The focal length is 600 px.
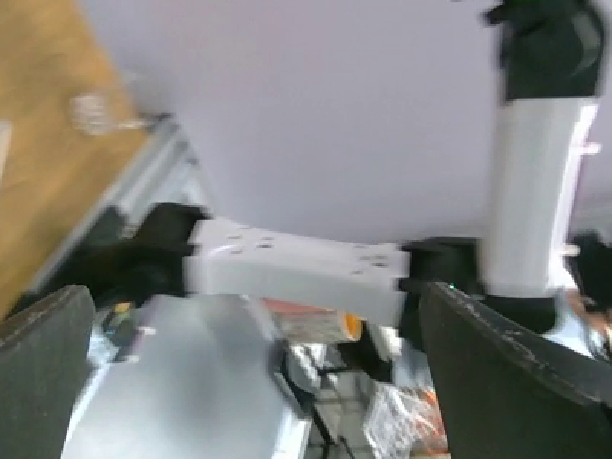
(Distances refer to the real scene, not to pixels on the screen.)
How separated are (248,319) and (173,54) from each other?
41.1 centimetres

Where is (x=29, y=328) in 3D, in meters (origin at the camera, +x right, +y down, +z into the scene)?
(-0.052, 0.018, 0.109)

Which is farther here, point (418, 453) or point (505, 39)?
point (418, 453)

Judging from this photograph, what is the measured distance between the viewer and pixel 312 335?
104.4cm

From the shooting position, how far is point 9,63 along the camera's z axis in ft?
1.880

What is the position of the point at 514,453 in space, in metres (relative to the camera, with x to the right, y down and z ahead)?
(0.033, 0.036, 0.098)

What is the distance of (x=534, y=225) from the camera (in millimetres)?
450

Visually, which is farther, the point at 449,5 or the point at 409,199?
the point at 409,199

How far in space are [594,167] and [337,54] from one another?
359 mm

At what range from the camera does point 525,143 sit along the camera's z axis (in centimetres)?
41.5

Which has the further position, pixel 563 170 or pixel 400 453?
pixel 400 453

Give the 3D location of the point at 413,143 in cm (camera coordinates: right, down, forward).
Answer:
(14.1, -11.6, 81.0)

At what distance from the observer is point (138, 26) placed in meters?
0.766

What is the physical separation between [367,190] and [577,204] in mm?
278

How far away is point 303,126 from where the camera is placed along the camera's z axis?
819 mm

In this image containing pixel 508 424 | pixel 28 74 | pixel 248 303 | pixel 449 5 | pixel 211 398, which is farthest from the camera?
pixel 248 303

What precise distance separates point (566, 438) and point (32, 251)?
56.1 centimetres

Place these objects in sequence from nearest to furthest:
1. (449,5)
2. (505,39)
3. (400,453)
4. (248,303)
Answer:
(505,39) < (449,5) < (248,303) < (400,453)

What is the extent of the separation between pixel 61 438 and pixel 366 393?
322.2cm

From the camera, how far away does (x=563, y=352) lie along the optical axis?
100 mm

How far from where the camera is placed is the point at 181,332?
29.76 inches

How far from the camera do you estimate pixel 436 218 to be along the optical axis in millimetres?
876

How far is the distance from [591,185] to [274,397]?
0.555m
